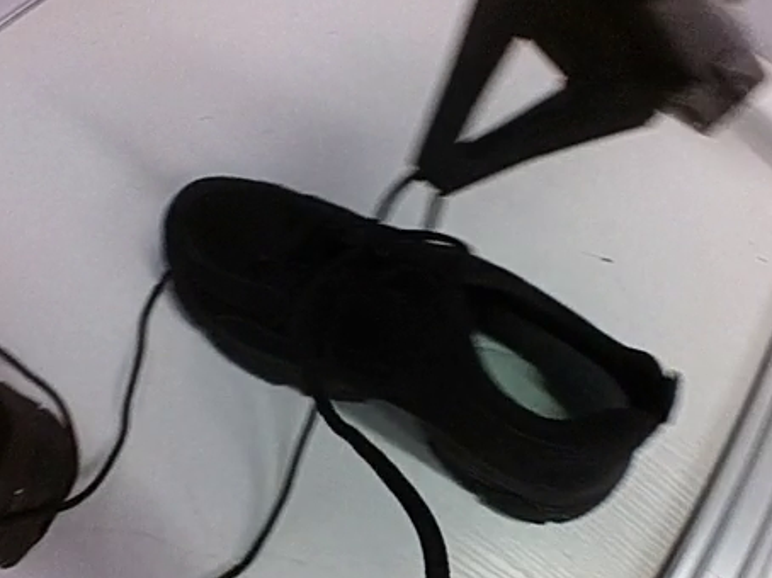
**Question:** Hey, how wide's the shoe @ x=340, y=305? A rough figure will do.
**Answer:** 0.08 meters

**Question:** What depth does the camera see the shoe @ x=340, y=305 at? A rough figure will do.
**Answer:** 0.25 meters

